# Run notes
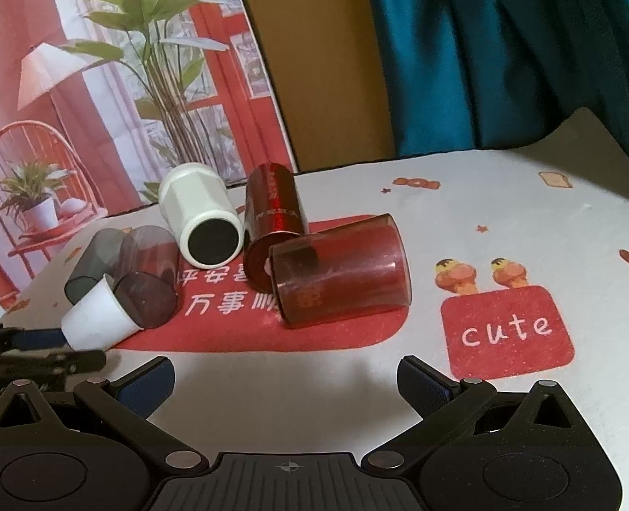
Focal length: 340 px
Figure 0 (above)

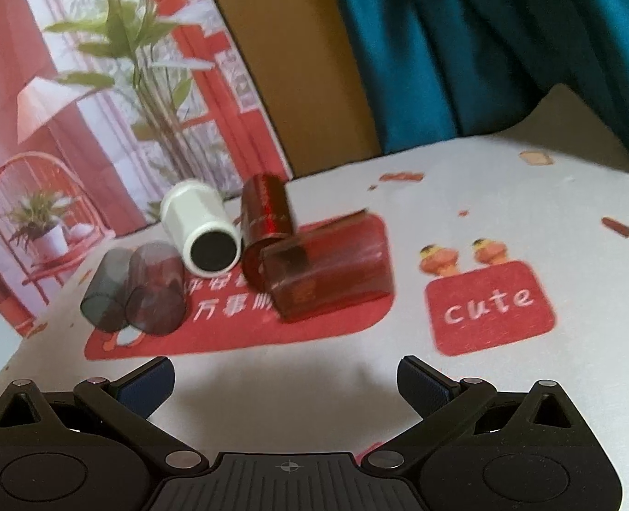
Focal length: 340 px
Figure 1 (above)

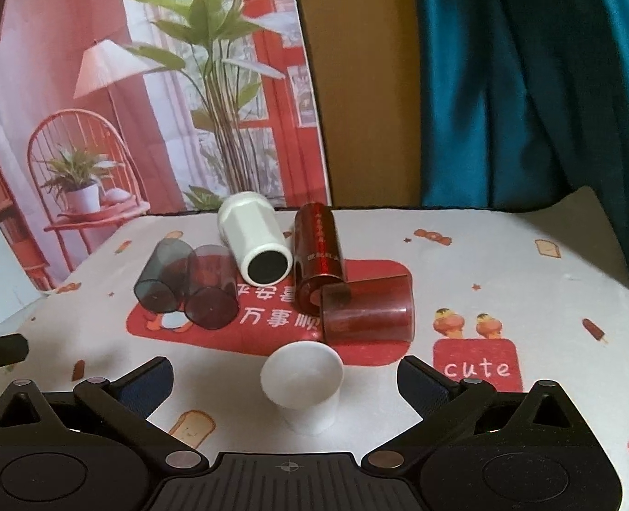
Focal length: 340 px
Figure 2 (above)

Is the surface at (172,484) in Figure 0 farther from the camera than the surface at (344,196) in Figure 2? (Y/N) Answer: N.
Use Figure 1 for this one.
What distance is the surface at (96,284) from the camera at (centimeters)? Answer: 34 centimeters.
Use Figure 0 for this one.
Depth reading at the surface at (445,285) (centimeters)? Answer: 26 centimeters.
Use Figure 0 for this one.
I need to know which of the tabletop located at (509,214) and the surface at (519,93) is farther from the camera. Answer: The surface at (519,93).
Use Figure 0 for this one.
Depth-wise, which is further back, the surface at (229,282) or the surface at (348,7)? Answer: The surface at (348,7).
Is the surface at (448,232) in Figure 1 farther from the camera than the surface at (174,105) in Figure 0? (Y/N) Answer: N.
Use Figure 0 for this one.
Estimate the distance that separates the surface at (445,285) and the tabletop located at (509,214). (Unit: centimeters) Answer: 13 centimeters.
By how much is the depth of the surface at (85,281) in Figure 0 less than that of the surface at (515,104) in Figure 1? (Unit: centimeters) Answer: 11 centimeters.
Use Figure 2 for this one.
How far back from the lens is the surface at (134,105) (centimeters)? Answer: 70 centimeters.
